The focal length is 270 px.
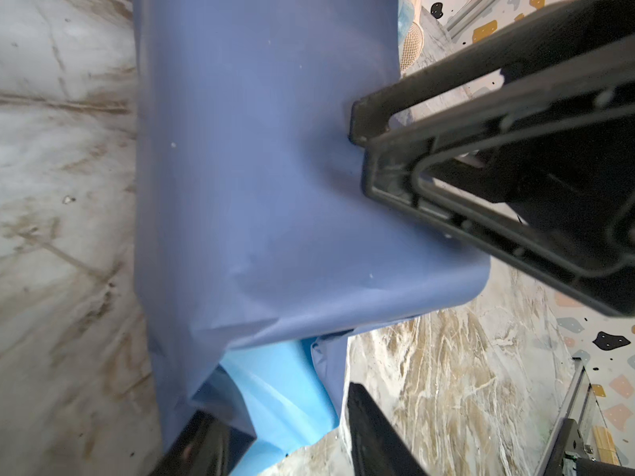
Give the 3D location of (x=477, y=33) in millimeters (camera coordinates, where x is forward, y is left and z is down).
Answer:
(685, -363, -442)

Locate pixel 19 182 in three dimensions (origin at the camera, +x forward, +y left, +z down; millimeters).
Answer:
(94, 117, -21)

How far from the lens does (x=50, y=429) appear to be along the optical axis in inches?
3.12

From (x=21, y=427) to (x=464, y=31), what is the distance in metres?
0.92

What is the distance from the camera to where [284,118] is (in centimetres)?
8.8

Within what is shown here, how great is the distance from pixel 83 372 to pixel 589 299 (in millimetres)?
166

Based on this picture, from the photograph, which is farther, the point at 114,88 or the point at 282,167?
the point at 114,88

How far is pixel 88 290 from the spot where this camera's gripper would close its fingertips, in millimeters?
90

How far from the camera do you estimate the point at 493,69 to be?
0.329 ft

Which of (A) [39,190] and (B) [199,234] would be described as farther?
(A) [39,190]

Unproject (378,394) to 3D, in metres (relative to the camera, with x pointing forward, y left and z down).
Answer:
(0.186, -0.041, 0.102)

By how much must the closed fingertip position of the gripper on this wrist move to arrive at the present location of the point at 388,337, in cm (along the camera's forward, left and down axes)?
(12.1, -6.5, 1.8)

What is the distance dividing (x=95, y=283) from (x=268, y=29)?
113 mm

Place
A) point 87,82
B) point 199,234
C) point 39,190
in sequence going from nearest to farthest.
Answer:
point 199,234, point 39,190, point 87,82

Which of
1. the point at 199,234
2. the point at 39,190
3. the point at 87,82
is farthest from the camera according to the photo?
the point at 87,82

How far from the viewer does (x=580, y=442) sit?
1.319ft

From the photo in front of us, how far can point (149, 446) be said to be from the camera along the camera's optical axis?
0.10 metres

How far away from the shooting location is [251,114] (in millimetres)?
80

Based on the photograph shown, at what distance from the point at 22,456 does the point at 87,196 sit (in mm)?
90

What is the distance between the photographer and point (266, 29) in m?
0.09

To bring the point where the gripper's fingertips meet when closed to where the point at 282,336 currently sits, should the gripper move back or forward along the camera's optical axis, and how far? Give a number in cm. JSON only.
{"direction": "back", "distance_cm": 2.5}

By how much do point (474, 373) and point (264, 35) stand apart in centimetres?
32.4

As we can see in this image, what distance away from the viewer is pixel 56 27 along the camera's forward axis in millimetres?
119

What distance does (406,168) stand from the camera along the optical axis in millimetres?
80

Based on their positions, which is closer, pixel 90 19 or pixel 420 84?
pixel 420 84

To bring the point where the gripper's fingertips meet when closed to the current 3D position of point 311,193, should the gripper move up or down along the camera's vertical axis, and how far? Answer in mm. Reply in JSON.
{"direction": "up", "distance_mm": 68}

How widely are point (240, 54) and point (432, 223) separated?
77mm
